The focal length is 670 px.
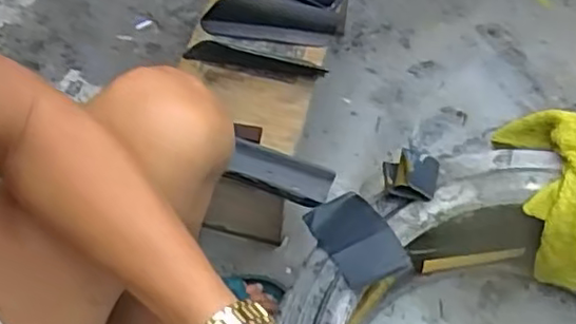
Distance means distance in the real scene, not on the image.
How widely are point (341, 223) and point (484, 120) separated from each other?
465 mm

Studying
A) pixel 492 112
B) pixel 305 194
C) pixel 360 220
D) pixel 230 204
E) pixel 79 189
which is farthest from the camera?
pixel 492 112

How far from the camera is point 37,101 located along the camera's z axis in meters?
0.420

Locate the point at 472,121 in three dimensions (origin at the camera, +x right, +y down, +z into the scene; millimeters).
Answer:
(295, -64, 1053)

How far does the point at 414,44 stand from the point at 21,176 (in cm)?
82.1

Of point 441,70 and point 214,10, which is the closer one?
point 214,10

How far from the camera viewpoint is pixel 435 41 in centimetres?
110.9

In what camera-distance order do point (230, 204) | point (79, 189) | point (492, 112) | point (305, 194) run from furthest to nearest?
point (492, 112), point (230, 204), point (305, 194), point (79, 189)

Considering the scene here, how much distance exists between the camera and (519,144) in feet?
2.706

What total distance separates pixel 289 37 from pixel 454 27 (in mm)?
371

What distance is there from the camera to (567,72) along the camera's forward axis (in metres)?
1.092

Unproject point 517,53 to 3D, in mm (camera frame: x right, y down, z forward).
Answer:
(392, -186, 1114)

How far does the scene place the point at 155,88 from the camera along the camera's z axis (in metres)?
0.488

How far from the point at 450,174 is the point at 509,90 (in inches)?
16.31

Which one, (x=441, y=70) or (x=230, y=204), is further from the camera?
(x=441, y=70)

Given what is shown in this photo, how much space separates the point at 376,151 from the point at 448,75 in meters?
0.203

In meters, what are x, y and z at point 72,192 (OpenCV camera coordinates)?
(-0.127, 0.018, 0.407)

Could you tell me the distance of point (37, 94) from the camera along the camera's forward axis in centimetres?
42.6

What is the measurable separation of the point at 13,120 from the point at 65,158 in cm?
3.6

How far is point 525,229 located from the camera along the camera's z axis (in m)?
0.833

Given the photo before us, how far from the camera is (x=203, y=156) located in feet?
1.638

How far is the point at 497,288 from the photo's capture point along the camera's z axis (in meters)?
0.894
